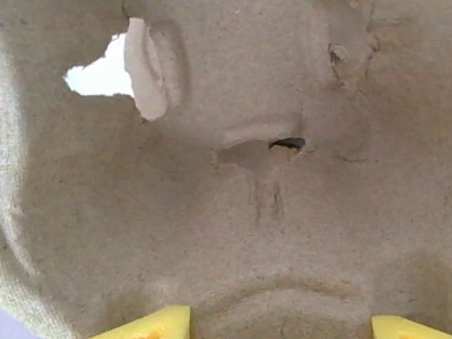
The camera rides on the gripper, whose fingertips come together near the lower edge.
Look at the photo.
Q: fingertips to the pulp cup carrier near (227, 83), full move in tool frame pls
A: left 1.3 centimetres, then up 3.1 centimetres, then forward 4.6 centimetres
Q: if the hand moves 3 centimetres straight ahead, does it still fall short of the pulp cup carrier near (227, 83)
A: yes
